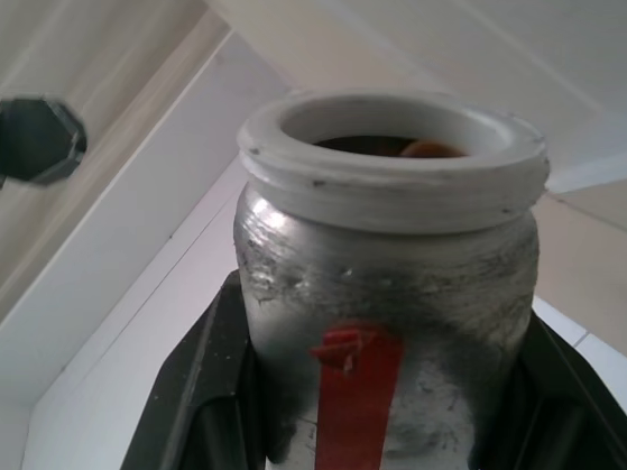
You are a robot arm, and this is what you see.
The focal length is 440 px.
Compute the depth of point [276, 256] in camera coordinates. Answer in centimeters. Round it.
I'd estimate 6 centimeters.
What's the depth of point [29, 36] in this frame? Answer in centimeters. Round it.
I'd say 89 centimeters.
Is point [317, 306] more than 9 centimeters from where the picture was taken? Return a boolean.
false
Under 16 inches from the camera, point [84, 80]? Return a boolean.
false
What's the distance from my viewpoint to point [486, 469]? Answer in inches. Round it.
I'd estimate 3 inches.
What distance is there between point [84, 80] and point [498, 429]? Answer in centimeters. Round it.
About 107 centimeters.
